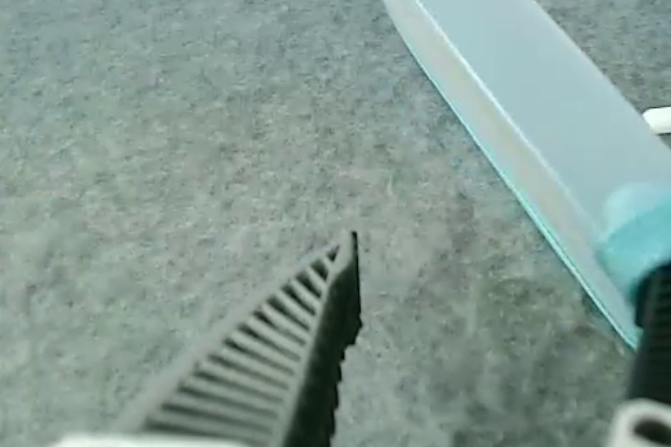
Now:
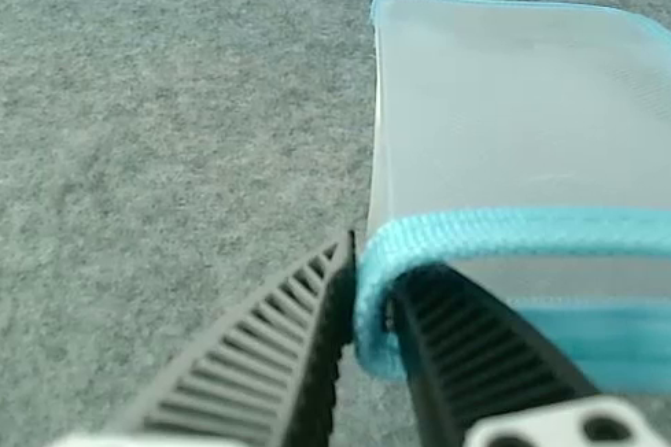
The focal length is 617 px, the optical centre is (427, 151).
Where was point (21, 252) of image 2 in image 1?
[1, 359]
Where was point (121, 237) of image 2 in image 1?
[89, 323]
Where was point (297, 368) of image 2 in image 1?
on the gripper
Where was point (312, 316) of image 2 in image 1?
on the gripper
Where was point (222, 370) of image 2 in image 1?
on the gripper
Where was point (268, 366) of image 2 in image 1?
on the gripper
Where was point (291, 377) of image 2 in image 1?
on the gripper
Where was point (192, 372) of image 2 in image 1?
on the gripper
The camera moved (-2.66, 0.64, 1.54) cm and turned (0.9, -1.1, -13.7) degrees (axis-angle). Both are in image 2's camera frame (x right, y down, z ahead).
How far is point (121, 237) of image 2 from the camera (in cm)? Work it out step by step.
Match in image 1: (89, 323)
Lens distortion: small
Without the rotation = (89, 323) rotated by (-0.9, 1.1, 13.7) degrees = (71, 248)
Disparity in x = 71 - 121 = -50 px
Pixels from centre = 71 - 427 = -356 px
Depth = (focal length * move right - pixels from centre * move ahead) / disparity = (617 * (-2.66) - (-356) * 1.54) / (-50) = (-1641.22 - (-548.24)) / (-50) = -1092.98 / (-50) = 21.9 cm
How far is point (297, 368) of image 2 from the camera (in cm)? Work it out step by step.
Match in image 1: it moves with the camera, so can't triangulate
Depth by eye ≈ 8.8 cm
